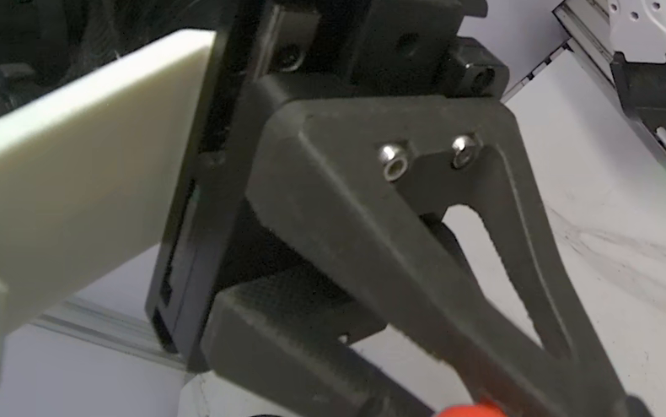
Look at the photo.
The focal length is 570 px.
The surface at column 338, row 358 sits 5in from the camera.
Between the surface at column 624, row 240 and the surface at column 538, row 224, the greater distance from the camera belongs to the surface at column 624, row 240.
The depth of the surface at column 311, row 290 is 5in.
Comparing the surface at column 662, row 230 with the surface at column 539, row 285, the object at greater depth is the surface at column 662, row 230.
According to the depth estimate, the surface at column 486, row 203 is 5in from the camera.
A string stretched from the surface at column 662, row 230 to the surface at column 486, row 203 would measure 16in.
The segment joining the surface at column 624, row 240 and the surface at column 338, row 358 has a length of 18in.
